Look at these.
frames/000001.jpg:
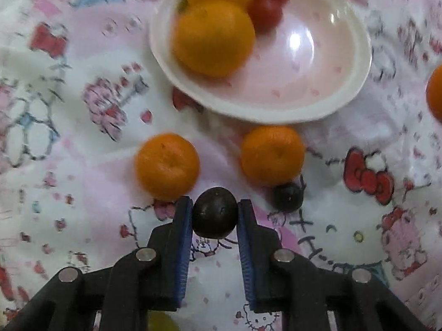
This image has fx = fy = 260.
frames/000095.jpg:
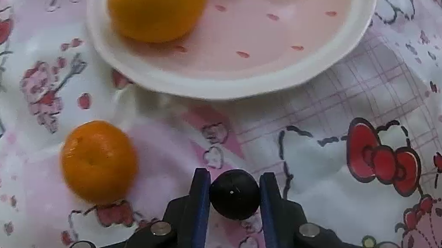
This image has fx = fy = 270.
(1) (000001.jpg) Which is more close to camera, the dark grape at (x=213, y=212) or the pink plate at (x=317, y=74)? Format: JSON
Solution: {"estimate": "dark grape"}
